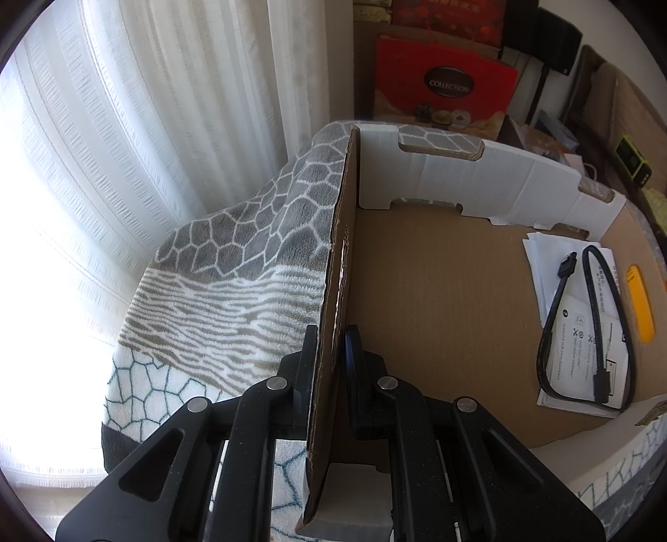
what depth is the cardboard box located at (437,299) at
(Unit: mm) 138 mm
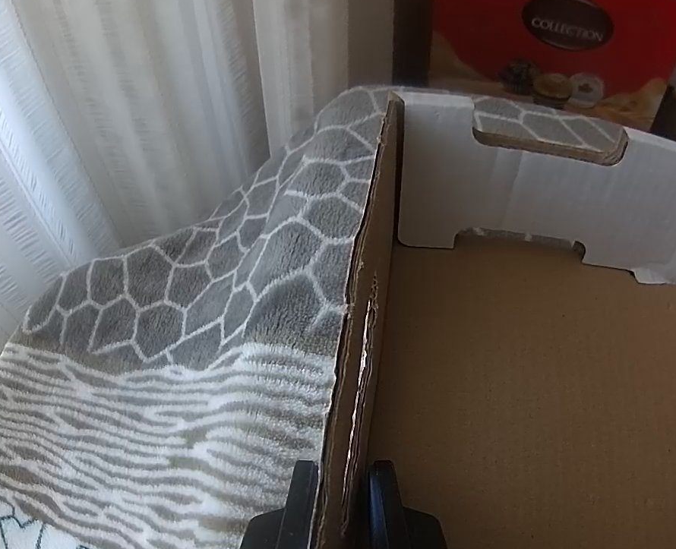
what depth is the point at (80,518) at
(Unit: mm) 168 mm
